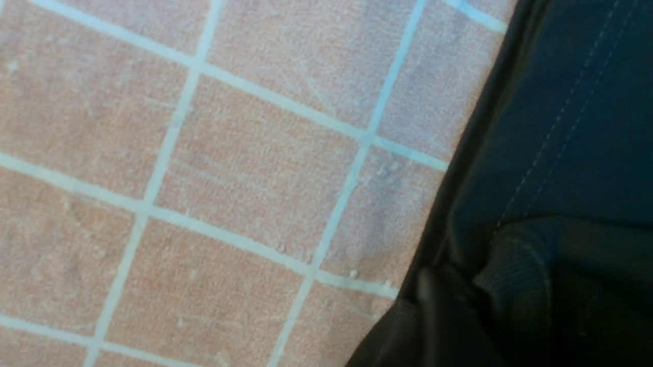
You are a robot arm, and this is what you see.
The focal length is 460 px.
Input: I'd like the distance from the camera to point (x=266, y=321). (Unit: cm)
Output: Approx. 13.4 cm.
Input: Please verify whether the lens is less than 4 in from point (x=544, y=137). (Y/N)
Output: N.
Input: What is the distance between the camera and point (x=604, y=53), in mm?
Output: Approx. 126 mm.
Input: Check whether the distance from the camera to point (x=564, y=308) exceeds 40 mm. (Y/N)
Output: Y.
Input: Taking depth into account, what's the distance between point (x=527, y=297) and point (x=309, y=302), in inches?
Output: Approx. 2.3 in.
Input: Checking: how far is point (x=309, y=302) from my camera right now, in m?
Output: Approx. 0.135 m.
